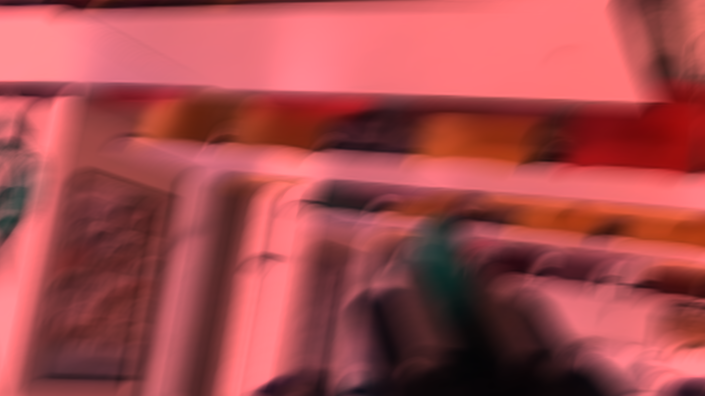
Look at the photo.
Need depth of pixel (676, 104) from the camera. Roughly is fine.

3.1 m.

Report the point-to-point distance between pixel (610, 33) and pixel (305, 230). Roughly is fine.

5.1 m.

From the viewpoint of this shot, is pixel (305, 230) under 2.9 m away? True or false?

False.

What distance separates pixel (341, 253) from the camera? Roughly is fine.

7.3 m.

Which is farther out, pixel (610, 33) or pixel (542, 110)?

Pixel (542, 110).

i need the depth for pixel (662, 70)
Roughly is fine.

4.3 m.

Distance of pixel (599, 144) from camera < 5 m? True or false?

True.

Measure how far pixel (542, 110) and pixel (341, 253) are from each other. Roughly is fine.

4.3 m.

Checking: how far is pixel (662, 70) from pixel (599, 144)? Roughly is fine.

1.3 m.

